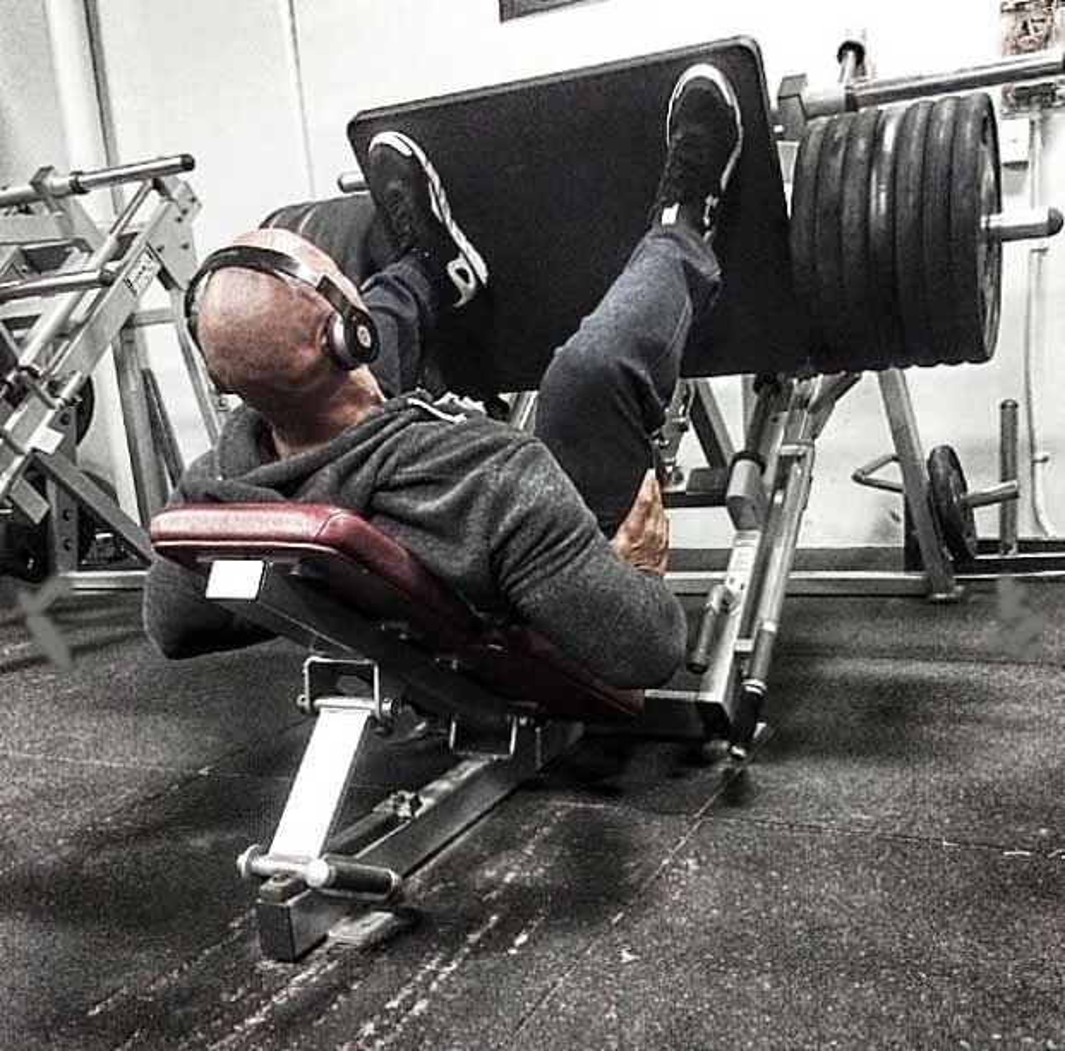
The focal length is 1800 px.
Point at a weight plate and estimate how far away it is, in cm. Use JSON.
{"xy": [971, 228], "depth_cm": 268.0}
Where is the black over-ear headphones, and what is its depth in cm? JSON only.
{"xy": [268, 261], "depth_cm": 216.6}
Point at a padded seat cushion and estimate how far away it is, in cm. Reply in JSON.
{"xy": [390, 597], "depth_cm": 226.0}
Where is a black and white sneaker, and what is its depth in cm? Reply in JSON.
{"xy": [422, 216], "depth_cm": 289.6}
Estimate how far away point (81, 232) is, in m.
4.153
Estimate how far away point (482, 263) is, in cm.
296.5
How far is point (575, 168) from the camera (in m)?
2.803
